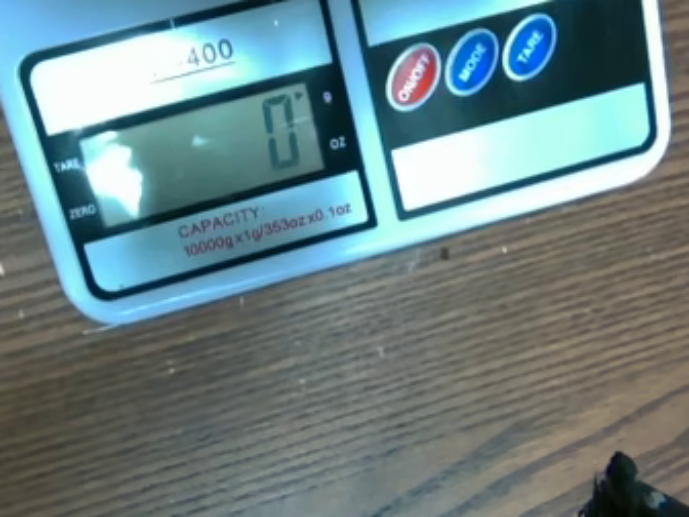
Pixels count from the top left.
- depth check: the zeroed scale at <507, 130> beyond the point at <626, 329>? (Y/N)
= N.
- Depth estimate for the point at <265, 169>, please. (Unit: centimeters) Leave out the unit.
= 15.1
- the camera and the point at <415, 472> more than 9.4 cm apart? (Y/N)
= Y.
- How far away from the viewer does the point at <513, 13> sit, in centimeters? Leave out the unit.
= 15.7
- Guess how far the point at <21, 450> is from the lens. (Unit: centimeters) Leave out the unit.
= 15.9
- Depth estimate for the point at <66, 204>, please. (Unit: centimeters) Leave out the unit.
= 14.2
